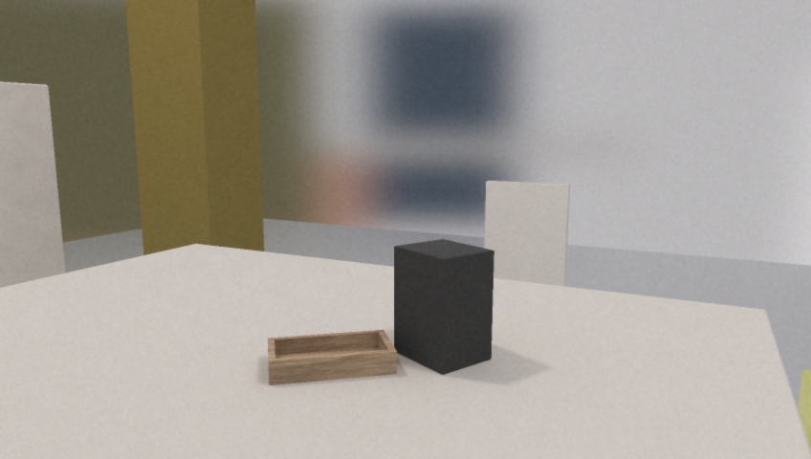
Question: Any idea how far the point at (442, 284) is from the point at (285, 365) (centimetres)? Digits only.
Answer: 12.9

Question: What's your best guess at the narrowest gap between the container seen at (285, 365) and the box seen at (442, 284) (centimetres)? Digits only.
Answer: 0.8

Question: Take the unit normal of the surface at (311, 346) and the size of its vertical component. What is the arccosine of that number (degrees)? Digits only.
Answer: 89

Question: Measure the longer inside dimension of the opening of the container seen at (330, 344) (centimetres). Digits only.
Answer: 8.5

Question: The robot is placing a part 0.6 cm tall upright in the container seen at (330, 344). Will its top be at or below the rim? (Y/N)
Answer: Y

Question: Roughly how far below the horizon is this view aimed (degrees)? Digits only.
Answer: 10

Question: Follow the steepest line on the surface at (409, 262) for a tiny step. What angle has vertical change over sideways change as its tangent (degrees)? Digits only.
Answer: 90

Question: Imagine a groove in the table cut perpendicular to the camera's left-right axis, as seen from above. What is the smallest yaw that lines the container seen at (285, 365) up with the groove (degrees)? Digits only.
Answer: 77

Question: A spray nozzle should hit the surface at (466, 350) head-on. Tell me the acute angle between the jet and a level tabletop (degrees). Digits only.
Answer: 0

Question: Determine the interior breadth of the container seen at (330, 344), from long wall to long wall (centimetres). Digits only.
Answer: 4.1

